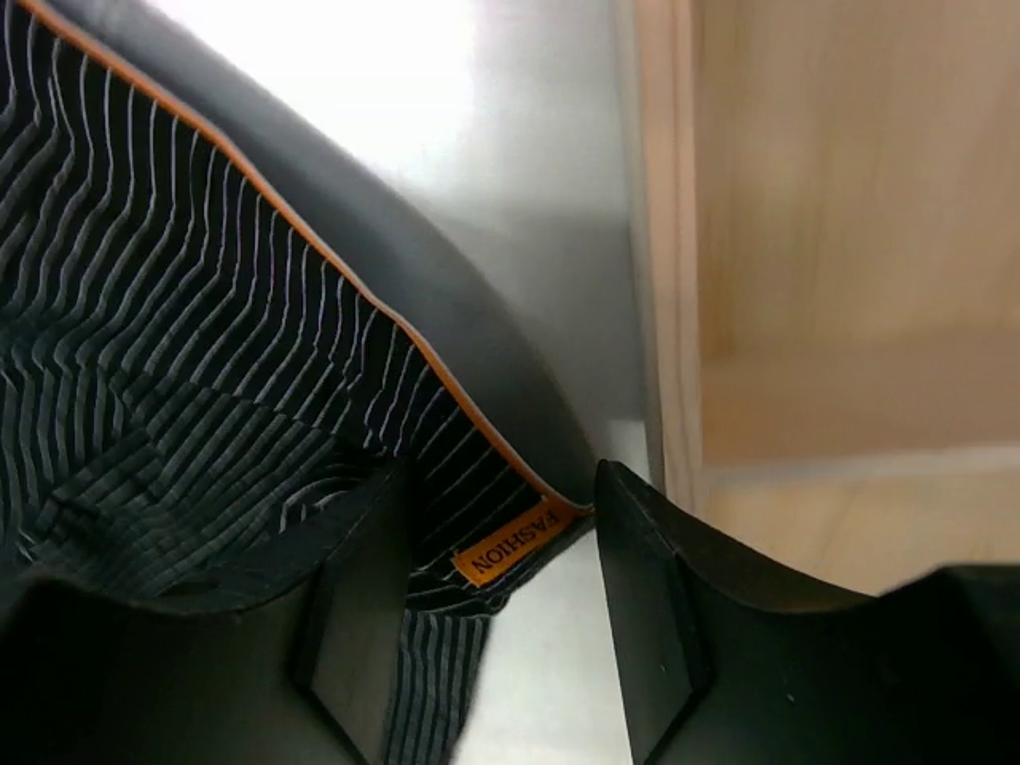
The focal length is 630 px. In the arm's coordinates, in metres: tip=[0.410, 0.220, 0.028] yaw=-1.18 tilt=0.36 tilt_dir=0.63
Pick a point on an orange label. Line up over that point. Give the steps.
Orange label: pixel (513, 542)
Where the gripper would land: (494, 459)
Gap right in the picture ≈ 0.006 m
Gap up in the picture ≈ -0.021 m
Picture right, in the arm's axes = (cos(yaw), sin(yaw)) = (cos(-1.18), sin(-1.18)) = (0.381, -0.925)
Picture up, in the arm's axes = (-sin(yaw), cos(yaw)) = (0.925, 0.381)
Move = gap right × picture right + gap up × picture up = 0.006 × (0.381, -0.925) + (-0.021) × (0.925, 0.381) = (-0.017, -0.014) m
Target = tip + move = (0.410, 0.220) + (-0.017, -0.014) = (0.393, 0.206) m
Length of the move = √((-0.017)² + (-0.014)²) = 0.022 m
Lined up before moving (within 0.02 m)? 0.022 ≥ 0.02, so no
